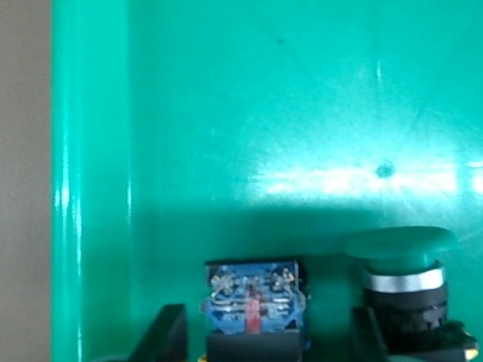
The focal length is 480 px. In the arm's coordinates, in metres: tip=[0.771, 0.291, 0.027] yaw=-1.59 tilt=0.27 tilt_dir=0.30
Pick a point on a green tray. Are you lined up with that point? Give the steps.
Green tray: at (311, 52)
Where the gripper would land: (270, 332)
Offset right in the image: about 0.015 m
Offset up in the image: about 0.109 m
Image right, in the arm's axes = (cos(yaw), sin(yaw)) = (cos(-1.59), sin(-1.59)) = (-0.019, -1.000)
Image up, in the arm's axes = (-sin(yaw), cos(yaw)) = (1.000, -0.019)
Move = offset right * image right + offset up * image up = 0.015 * (-0.019, -1.000) + 0.109 * (1.000, -0.019) = (0.109, -0.017) m
Goal = tip + move = (0.771, 0.291) + (0.109, -0.017) = (0.880, 0.274) m
Length of the move = sqrt(0.109^2 + (-0.017)^2) = 0.110 m
Lined up (within 0.02 m)? 0.110 >= 0.02, so no
